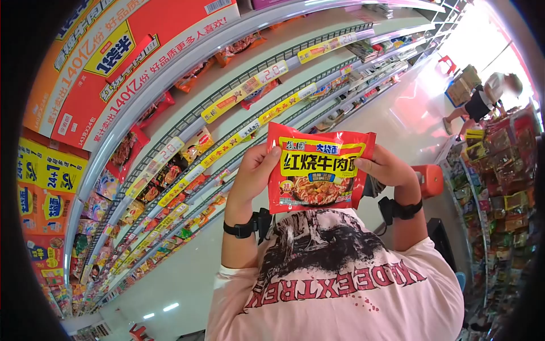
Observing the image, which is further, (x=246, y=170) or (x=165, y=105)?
(x=165, y=105)

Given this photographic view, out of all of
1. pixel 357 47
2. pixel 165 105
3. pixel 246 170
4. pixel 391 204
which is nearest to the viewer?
pixel 246 170

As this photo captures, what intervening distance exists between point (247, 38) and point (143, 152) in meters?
0.479

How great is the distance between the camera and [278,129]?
278mm

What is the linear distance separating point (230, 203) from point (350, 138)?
0.255 m

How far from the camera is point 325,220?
1.351 feet

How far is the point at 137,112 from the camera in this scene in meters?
0.243

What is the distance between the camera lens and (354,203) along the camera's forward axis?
346 millimetres

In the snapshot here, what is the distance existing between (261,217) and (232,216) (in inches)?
2.49

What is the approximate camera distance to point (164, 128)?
444 mm

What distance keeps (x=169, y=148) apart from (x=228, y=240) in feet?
1.029

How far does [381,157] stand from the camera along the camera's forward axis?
286mm

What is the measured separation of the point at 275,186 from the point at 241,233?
0.129 m

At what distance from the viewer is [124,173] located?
0.402m

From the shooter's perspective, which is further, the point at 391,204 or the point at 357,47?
the point at 357,47

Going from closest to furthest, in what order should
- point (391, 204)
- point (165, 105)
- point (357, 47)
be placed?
point (391, 204)
point (165, 105)
point (357, 47)

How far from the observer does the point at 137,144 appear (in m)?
0.396

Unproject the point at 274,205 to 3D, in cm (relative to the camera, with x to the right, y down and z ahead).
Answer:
(-1.7, 5.6, 33.2)

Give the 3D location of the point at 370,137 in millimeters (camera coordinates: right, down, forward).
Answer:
(157, -70, 281)

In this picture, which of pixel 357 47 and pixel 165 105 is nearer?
pixel 165 105

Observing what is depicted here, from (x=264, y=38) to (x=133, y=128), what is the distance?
53.2cm

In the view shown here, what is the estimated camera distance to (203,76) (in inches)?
17.25

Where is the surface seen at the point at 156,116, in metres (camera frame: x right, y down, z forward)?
(-0.396, -0.187, 0.417)
